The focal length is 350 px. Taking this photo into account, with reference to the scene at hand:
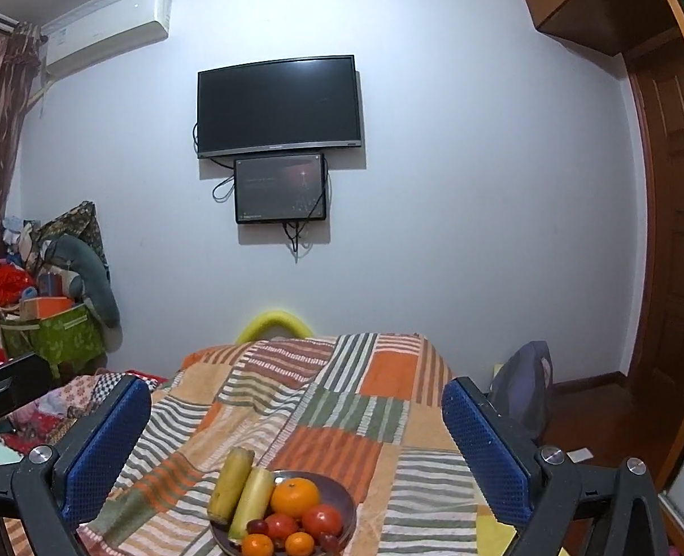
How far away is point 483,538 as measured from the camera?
334mm

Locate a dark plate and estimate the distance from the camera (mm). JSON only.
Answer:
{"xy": [345, 498], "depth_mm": 412}

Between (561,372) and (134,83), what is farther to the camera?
(561,372)

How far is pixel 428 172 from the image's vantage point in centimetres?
147.7

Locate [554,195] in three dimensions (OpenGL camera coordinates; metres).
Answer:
(1.082, 0.410, -1.486)

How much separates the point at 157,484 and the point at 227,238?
125.4cm

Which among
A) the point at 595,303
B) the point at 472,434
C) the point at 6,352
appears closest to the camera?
the point at 472,434

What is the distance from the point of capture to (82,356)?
134.3cm

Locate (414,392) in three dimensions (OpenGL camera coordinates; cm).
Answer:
(16.0, -24.5, -71.6)

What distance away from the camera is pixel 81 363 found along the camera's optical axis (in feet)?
4.38

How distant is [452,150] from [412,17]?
28.12 inches

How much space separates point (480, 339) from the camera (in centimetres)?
160.0

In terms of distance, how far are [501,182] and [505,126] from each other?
0.914 feet

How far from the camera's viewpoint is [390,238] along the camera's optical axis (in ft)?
5.00

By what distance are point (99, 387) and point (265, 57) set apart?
1562 millimetres

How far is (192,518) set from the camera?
364 millimetres

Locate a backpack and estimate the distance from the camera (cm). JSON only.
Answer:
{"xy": [525, 390], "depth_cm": 134.8}

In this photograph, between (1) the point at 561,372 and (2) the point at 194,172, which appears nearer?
(2) the point at 194,172

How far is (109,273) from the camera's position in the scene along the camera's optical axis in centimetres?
154.4
